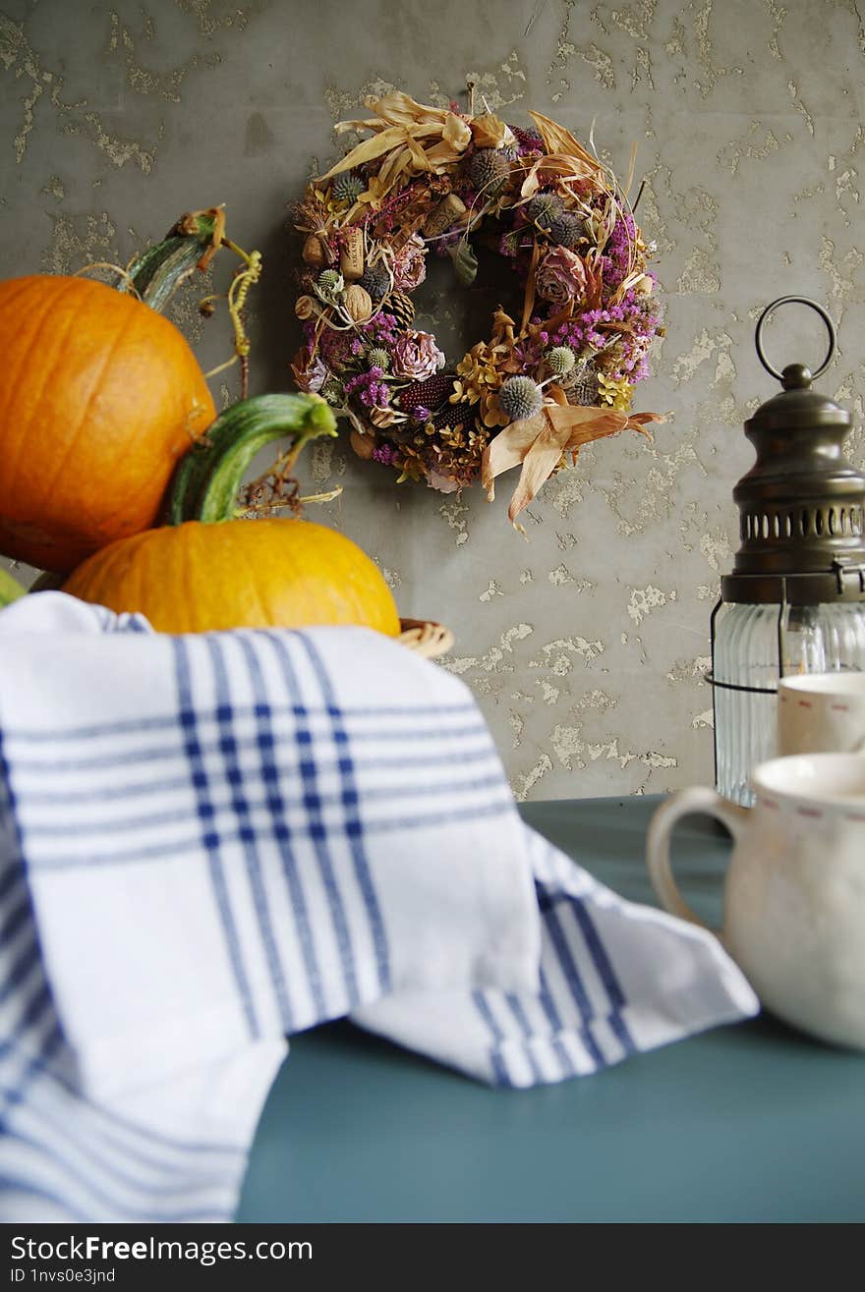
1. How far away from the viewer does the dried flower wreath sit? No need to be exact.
0.90 m.
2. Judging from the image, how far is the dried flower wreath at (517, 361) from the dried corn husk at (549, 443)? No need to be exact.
0.06 m.
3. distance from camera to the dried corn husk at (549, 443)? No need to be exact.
0.89 m.
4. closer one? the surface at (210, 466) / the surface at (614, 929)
The surface at (614, 929).
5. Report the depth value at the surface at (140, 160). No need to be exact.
0.95 m.
